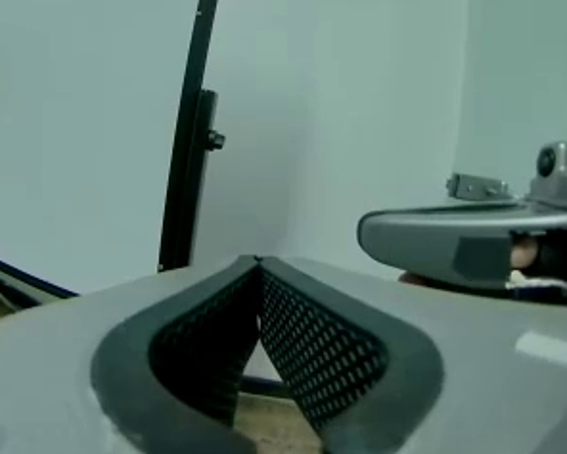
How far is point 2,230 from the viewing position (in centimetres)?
34.3

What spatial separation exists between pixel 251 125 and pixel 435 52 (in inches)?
25.66

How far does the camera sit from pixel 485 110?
0.775 metres

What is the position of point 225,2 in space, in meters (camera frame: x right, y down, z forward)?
(-0.181, -0.691, 0.705)

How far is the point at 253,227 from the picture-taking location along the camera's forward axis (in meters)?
0.979

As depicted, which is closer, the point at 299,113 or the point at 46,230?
the point at 46,230

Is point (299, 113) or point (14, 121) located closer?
point (14, 121)

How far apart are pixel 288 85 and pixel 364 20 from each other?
32.8 cm

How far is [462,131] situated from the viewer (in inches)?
33.39

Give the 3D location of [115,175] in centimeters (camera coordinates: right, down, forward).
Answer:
(-20.5, -5.2, 32.1)

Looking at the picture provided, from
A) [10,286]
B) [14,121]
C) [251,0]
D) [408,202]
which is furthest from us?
[10,286]

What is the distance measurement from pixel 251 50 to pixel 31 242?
76.4 cm

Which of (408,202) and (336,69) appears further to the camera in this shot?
(408,202)

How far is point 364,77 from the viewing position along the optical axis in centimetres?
79.7

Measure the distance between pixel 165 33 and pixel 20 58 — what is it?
0.223m

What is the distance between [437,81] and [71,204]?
3.305 ft

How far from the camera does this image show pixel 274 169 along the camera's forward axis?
2.975ft

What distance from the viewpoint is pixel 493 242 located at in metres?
0.123

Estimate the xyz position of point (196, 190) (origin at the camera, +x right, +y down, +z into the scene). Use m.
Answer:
(-0.103, -0.040, 0.336)

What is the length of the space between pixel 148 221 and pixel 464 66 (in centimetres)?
100.7

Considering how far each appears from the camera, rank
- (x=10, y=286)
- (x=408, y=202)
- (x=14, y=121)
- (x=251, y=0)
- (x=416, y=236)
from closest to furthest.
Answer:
(x=416, y=236), (x=14, y=121), (x=251, y=0), (x=408, y=202), (x=10, y=286)

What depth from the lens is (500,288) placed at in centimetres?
12.9

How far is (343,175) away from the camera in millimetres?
914
